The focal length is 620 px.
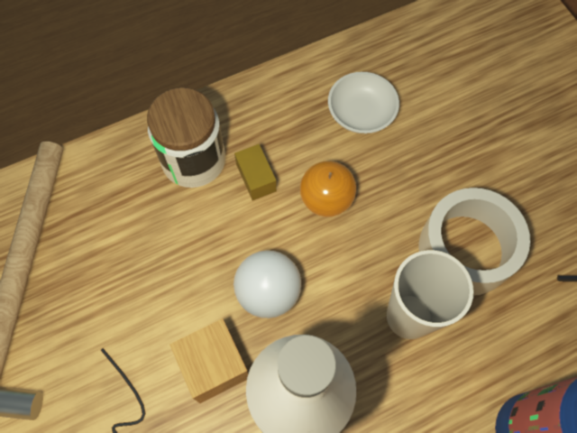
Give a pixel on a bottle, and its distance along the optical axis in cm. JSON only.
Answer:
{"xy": [303, 381], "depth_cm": 31.5}

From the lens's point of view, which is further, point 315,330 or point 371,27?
point 371,27

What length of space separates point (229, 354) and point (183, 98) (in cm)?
25.3

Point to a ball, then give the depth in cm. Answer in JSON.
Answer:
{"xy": [267, 284], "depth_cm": 57.7}

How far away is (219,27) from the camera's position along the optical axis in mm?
1711

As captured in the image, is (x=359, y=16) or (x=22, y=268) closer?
(x=22, y=268)

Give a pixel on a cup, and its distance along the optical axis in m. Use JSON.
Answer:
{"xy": [428, 294], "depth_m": 0.615}

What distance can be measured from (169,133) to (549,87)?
45.5cm

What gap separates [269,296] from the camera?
0.58 metres

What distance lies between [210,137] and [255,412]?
0.30 metres

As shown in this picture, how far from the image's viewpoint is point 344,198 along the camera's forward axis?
633 millimetres

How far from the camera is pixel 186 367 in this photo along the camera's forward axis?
56.0 cm

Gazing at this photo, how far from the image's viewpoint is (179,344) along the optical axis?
568mm

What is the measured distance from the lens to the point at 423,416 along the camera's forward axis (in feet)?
1.96

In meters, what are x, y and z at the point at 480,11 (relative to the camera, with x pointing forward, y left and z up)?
(0.778, -0.243, 0.259)

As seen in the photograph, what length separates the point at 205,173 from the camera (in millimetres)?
657

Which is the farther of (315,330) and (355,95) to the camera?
(355,95)

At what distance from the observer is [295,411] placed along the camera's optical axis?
0.38m

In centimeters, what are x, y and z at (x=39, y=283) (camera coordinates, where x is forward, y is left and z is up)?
(64.4, 26.0, -7.0)

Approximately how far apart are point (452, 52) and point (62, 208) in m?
0.49
